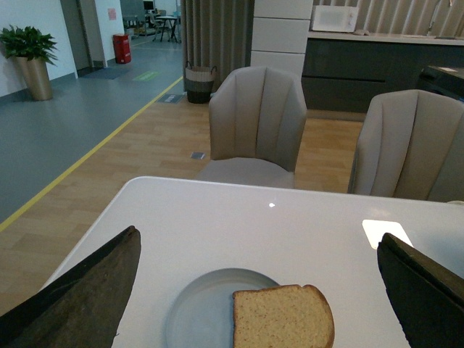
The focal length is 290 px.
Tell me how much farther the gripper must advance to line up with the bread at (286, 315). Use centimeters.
18.0 centimeters.
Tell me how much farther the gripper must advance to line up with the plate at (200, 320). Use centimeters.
19.4 centimeters.
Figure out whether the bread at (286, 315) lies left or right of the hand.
Right.
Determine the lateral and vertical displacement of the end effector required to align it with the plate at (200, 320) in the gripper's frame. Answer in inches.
Left: 2.2 inches and down: 13.4 inches.
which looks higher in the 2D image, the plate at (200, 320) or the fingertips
The fingertips.
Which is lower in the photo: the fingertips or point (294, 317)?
Point (294, 317).
